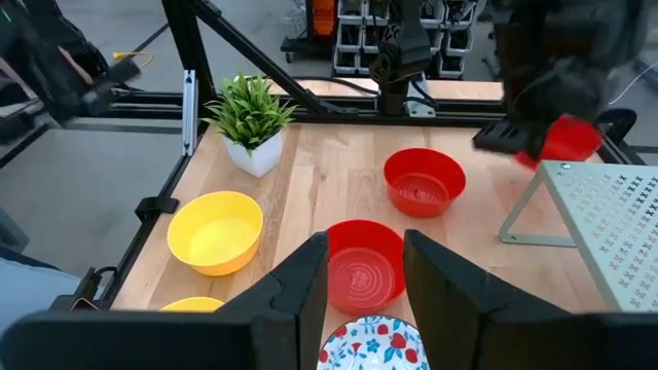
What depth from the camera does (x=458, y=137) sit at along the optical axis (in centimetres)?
62.2

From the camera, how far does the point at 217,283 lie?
41.5cm

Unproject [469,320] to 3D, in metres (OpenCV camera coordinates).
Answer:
(0.027, 0.026, 0.064)

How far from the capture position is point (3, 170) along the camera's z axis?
1784mm

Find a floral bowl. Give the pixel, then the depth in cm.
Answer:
(370,344), 33.8 cm

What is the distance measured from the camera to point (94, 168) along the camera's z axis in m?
1.796

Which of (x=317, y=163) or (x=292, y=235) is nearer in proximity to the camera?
(x=292, y=235)

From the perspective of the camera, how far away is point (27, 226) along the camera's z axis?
1.510 meters

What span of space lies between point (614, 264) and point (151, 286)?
483 millimetres

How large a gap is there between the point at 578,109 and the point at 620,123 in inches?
14.66

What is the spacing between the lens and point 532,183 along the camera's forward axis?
0.382 metres

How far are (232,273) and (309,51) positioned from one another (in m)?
2.495

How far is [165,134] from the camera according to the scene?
2012 millimetres

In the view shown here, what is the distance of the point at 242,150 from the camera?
0.502 metres

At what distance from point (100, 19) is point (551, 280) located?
4373 millimetres

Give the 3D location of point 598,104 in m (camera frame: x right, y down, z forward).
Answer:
(0.281, -0.087, 0.345)

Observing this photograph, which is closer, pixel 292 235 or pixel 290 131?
pixel 292 235

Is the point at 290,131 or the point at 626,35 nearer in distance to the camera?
the point at 626,35
